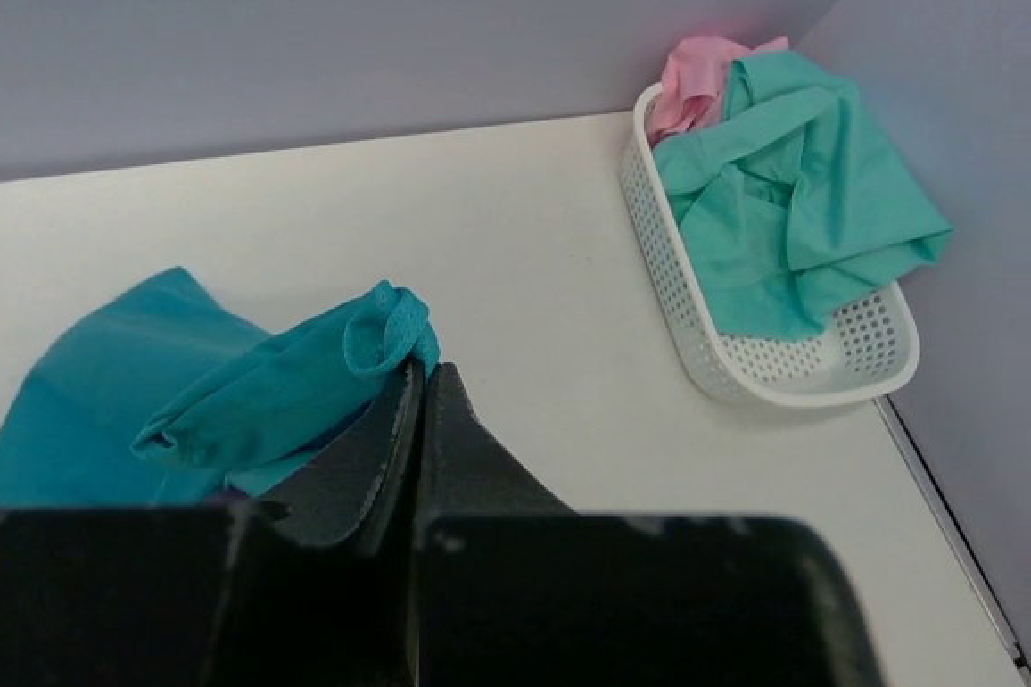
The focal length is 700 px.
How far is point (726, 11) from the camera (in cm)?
69.7
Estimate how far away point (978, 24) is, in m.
0.629
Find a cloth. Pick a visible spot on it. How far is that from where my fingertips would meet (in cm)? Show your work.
Where the fingertips would meet: pixel (433, 374), depth ≈ 14.9 cm
Cloth: pixel (800, 206), depth ≈ 70.1 cm
Ahead = object depth - fingertip depth = 70.1 - 14.9 = 55.2 cm
Right of the fingertips ≈ 35.0 cm
Down from the fingertips ≈ -10.5 cm
Total distance = √(ahead² + right² + down²) = √(55.2² + 35.0² + (-10.5)²) = 66.2 cm
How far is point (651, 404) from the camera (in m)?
0.662
